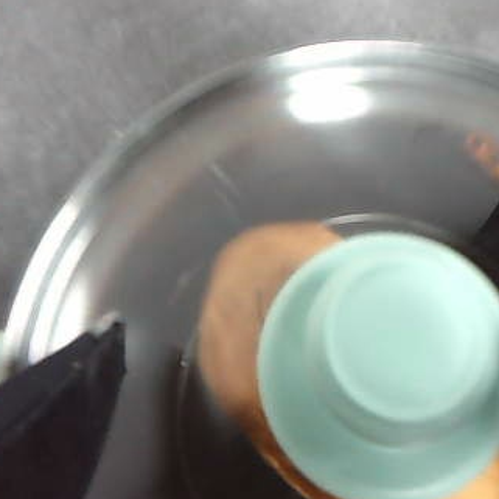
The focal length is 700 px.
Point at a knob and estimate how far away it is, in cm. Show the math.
Position in the image: (389, 364)
Edge pixels: (303, 266), (478, 477)
Size in pixels = sqrt((478 - 303)**2 + (477 - 266)**2) = 274 px
Physical size ~ 4.8 cm
Distance from the camera = focal length * physical size / size in pixels = 700 * 4.8 / 274 = 12.3 cm
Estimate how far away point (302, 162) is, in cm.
17.9
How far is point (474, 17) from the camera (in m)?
0.357
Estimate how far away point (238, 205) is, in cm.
17.6
